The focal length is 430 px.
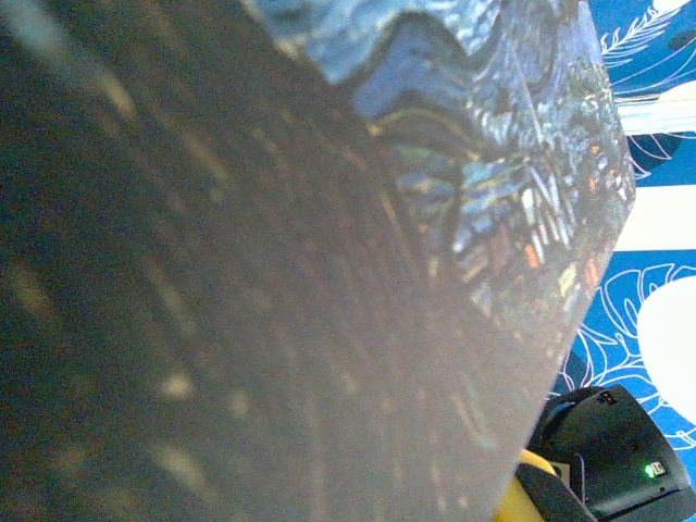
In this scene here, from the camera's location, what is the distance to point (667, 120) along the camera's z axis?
0.720 meters

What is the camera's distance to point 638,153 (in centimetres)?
73.4

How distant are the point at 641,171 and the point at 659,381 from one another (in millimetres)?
348

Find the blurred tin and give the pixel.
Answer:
(326, 271)

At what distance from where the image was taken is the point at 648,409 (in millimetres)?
632

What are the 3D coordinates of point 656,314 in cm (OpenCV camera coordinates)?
(48.4, 8.6, 66.5)

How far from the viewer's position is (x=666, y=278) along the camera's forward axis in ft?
2.220

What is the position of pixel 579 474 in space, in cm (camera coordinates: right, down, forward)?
(9.8, 9.1, 18.0)

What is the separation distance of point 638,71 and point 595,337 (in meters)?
0.417

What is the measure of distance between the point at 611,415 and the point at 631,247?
0.575 meters

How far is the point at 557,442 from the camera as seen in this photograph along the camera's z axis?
0.776 ft

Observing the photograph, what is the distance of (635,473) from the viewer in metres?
0.222

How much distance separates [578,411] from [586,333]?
1.643 ft

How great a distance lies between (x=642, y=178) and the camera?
72.3 centimetres

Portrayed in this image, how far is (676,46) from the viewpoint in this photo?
60.5 cm
